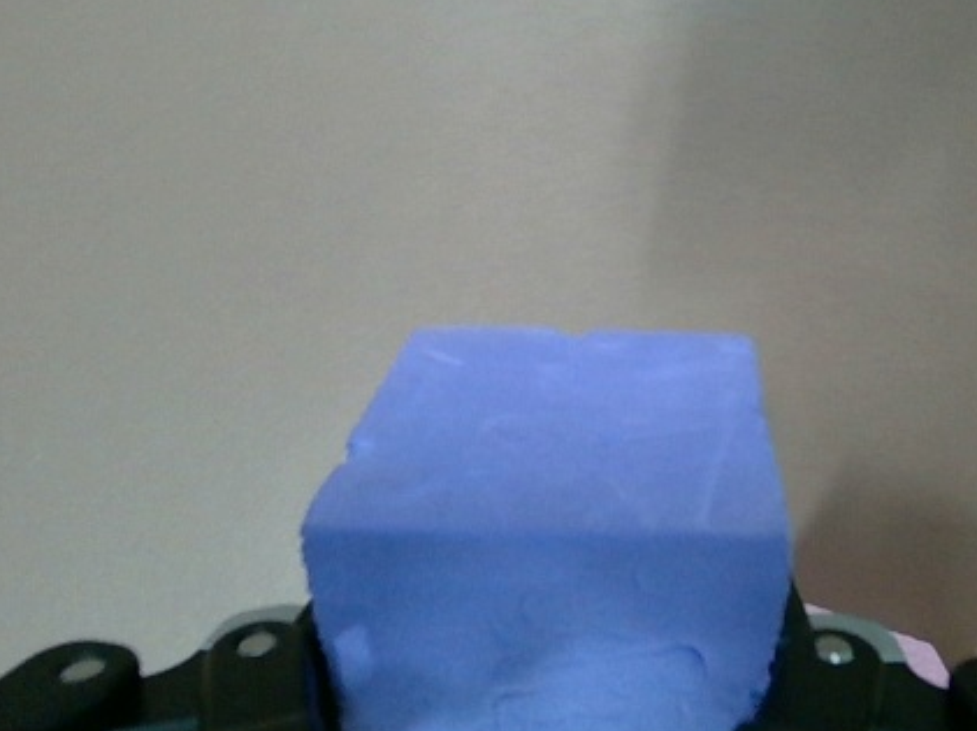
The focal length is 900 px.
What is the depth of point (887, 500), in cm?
28.3
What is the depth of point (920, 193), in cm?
27.5
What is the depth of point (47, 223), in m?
0.290
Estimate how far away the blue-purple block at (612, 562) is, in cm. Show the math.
Real span ≈ 5.7 cm
Edge pixels: (307, 562), (787, 562)
Apparent span = 787 − 307 = 480 px
Depth = focal length × real span / apparent span = 900 × 5.7 / 480 = 10.7 cm
